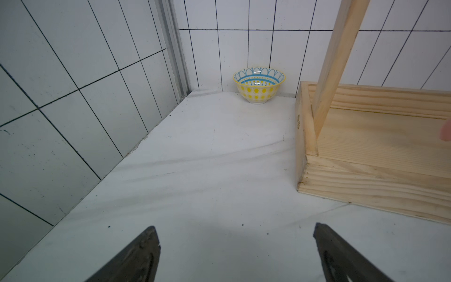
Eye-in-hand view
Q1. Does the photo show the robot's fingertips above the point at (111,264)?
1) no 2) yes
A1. 2

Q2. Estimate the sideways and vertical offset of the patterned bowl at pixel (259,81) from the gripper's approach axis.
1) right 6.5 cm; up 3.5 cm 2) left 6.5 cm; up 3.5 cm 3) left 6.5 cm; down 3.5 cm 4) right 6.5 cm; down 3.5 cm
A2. 1

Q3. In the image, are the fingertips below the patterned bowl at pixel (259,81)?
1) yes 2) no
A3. 1

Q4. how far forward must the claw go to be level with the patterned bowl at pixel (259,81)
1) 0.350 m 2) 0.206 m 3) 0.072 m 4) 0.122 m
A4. 1

